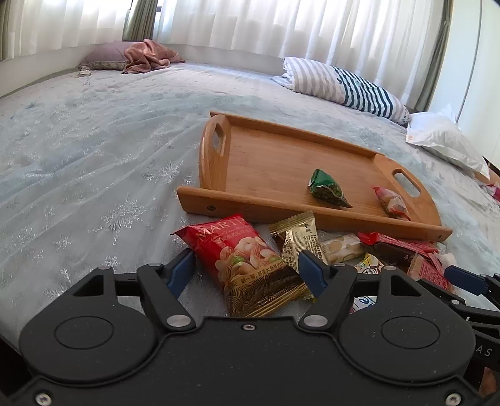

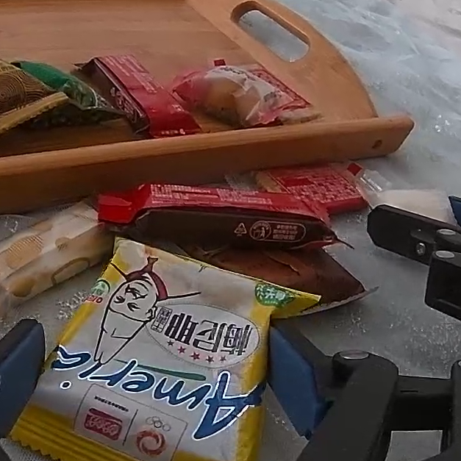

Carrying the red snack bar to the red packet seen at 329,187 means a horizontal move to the right in the frame.
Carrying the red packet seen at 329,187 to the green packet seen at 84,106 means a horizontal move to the left in the frame.
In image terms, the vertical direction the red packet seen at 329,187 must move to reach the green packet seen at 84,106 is up.
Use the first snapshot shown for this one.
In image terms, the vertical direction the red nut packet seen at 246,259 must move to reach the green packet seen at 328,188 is up.
